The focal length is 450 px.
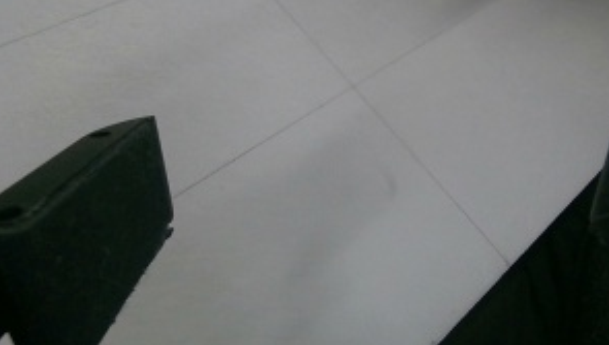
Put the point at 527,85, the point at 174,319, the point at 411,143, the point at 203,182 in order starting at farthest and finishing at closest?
1. the point at 527,85
2. the point at 411,143
3. the point at 203,182
4. the point at 174,319

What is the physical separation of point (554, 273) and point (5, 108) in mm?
253

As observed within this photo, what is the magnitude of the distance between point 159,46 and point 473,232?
0.16m

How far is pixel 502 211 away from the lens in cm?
19.5

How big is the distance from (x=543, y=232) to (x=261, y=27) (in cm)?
16.4

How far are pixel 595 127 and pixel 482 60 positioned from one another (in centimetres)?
7.1

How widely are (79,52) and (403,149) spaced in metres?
0.14

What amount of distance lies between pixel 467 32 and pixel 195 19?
14.1 centimetres

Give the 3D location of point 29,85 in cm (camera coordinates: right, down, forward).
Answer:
(-10.7, -3.4, 18.7)

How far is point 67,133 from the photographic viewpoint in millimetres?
181

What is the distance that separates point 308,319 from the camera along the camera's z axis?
0.17 meters

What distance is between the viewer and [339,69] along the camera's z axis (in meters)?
0.21

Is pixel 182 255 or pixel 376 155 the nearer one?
pixel 182 255

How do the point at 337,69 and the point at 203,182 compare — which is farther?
the point at 337,69

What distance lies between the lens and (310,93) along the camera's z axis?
206mm

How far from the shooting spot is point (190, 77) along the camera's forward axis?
7.88 inches

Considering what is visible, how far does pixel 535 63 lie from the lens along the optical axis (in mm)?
236

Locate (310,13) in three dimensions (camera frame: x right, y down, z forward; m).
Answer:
(0.004, -0.079, 0.225)

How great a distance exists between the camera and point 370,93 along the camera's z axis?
21.1 centimetres

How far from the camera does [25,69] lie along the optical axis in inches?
7.47

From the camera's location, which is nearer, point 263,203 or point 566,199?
point 263,203

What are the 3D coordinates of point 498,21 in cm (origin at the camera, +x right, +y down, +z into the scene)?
(11.0, -8.6, 24.4)

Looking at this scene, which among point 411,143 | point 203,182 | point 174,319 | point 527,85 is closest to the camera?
point 174,319
